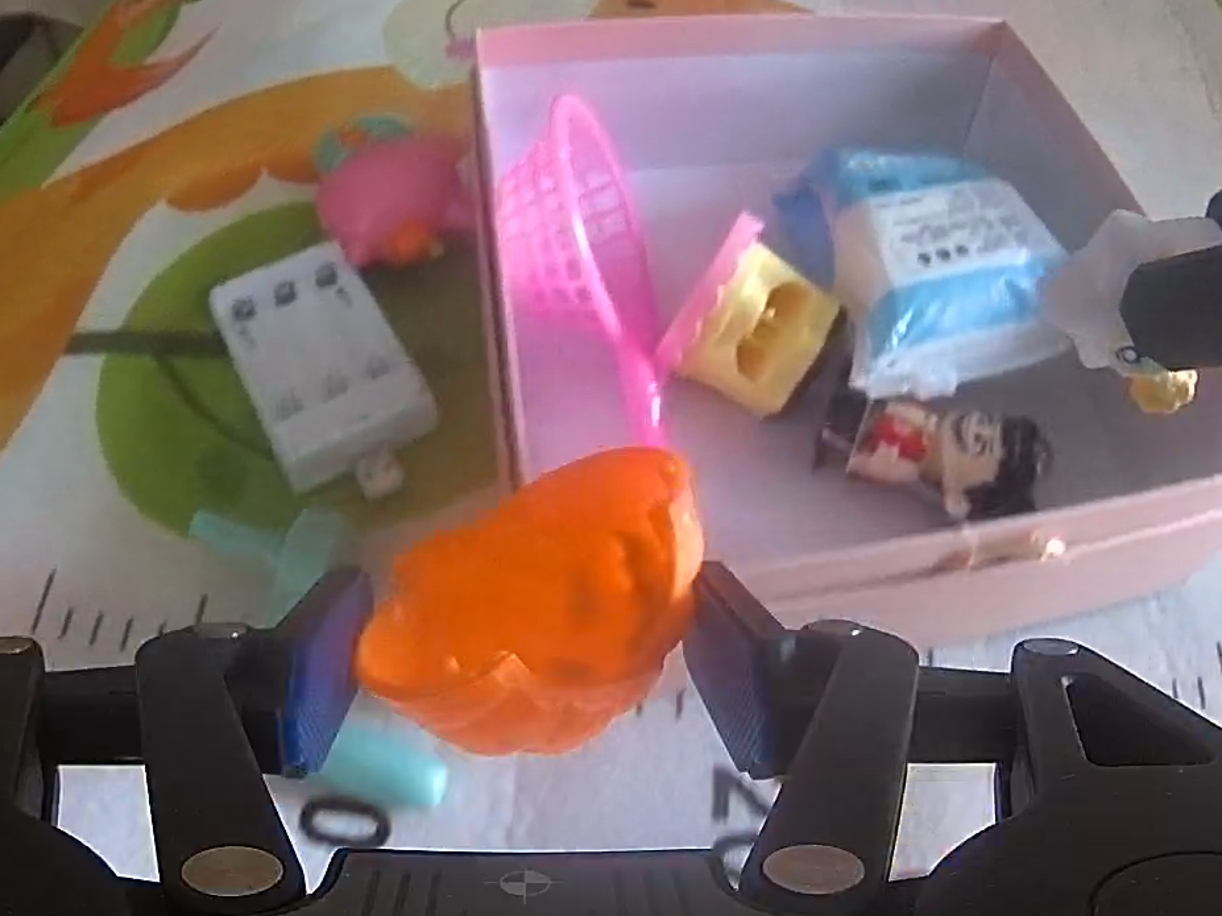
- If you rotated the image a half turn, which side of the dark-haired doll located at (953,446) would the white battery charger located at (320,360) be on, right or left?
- right
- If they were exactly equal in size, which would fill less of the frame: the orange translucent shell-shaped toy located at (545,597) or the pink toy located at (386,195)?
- the pink toy
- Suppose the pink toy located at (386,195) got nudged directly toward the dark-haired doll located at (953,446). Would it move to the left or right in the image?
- right
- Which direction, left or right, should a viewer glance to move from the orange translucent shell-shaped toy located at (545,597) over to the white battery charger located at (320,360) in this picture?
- left
